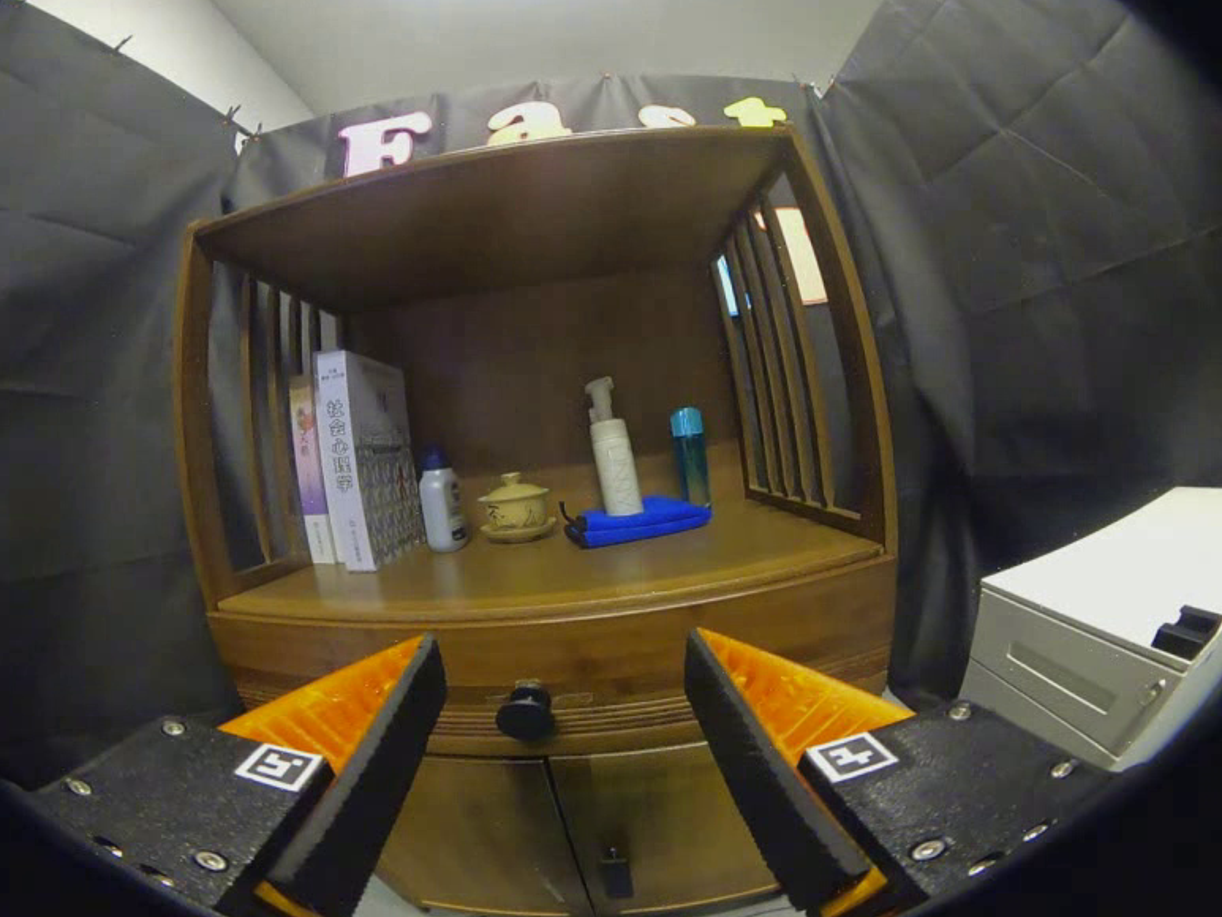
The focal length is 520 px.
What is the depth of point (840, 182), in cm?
122.9
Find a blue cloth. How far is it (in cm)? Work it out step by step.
Pixel: (636, 522)
Opposite edges: (568, 533), (705, 506)
Apparent span = √((705 − 568)² + (533 − 506)²) = 140 px
Real span ≈ 14.4 cm
Depth = focal length × real span / apparent span = 520 × 14.4 / 140 = 53.5 cm
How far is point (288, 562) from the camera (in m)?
0.467
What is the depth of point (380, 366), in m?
0.571
